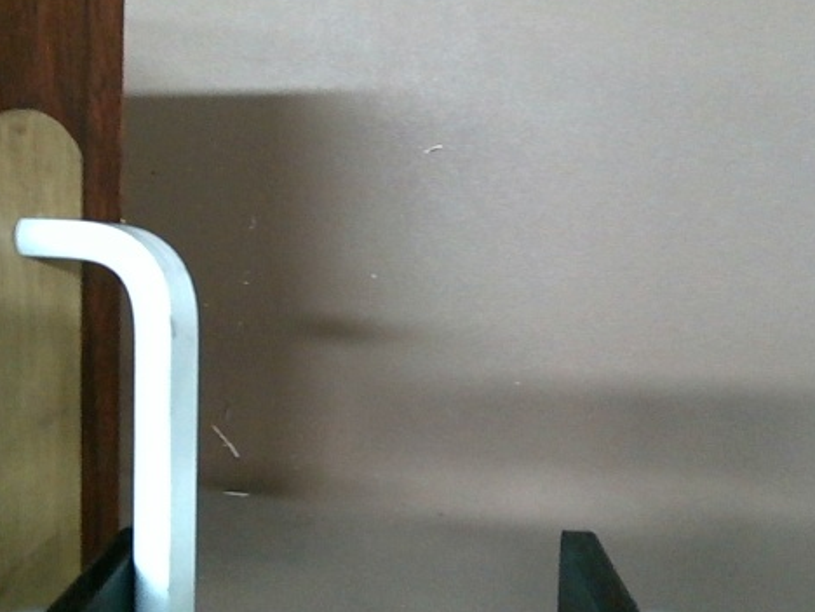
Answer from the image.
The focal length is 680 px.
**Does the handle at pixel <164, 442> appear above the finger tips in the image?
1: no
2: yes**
2: yes

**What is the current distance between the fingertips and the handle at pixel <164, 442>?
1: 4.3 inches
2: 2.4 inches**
2: 2.4 inches

